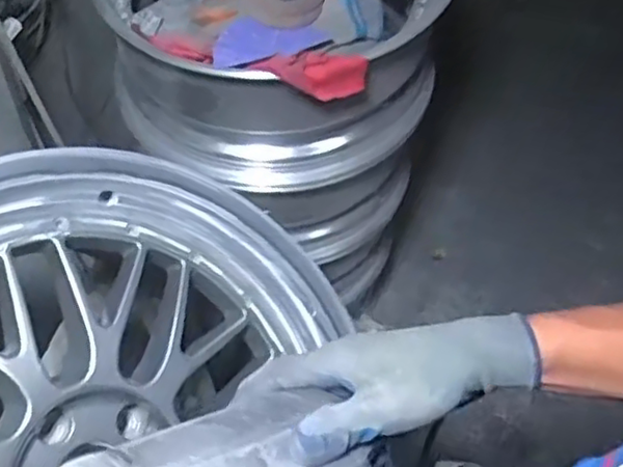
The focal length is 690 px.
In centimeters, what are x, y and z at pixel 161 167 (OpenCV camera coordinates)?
(-12.8, -5.6, 56.9)

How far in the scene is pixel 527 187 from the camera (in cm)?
184.4

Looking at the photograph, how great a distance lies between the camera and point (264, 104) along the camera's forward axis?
0.83 meters

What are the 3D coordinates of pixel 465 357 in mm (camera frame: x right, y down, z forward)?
(95, 78, 473)

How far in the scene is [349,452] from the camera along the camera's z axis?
0.46 m

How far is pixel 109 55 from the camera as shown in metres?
1.14

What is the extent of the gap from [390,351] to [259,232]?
0.19 metres

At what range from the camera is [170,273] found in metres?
0.62

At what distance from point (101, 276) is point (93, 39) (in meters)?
0.55

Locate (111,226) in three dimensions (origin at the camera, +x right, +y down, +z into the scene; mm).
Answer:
(-177, -6, 587)

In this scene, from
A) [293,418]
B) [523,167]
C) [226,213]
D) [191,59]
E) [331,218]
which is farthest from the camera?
[523,167]

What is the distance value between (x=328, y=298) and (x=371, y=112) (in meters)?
0.37

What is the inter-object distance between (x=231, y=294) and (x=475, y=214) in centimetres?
121.1

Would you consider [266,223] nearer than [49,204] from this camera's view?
No

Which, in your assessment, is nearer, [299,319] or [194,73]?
[299,319]

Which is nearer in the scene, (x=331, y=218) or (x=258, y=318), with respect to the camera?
(x=258, y=318)

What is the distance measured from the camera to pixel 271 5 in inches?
32.19

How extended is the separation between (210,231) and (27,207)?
0.542 ft

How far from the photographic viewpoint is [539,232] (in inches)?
71.99

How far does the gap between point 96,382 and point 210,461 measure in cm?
16.2

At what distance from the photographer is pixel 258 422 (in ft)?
1.47

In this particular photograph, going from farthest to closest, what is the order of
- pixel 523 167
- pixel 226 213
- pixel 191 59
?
pixel 523 167 → pixel 191 59 → pixel 226 213

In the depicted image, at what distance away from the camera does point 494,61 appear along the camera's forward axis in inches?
69.38
